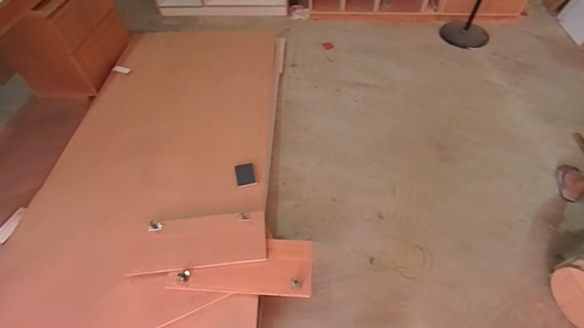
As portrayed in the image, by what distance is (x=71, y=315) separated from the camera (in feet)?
4.14

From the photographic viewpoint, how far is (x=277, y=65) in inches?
96.51

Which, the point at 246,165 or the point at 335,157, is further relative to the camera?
the point at 335,157

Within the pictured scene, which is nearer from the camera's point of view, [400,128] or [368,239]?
[368,239]

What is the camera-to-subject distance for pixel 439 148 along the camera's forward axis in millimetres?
1970

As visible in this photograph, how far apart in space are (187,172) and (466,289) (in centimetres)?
146.5

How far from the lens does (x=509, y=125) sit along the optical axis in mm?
2016

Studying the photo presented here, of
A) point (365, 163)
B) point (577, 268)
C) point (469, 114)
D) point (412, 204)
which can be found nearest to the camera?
point (577, 268)

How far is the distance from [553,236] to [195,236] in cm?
176.3

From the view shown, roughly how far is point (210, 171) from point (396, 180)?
106.1cm

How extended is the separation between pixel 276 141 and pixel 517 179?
142.5 cm

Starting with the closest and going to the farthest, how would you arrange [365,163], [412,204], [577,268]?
[577,268], [412,204], [365,163]

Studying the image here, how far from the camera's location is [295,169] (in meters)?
1.83

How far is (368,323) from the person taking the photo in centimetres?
136.4

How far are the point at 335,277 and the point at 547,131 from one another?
5.470 ft

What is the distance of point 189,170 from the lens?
5.407 feet

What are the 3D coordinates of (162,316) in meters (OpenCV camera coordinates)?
(-0.530, 0.623, 1.268)

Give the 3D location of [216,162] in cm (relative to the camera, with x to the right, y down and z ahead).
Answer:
(-40.9, -1.0, 168.6)

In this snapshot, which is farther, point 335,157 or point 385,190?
point 335,157

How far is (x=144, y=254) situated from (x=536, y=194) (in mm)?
2033

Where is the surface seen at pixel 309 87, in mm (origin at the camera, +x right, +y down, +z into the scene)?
(134, -573, 2314)

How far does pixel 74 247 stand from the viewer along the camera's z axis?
55.67 inches

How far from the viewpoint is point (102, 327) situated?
124.7 centimetres
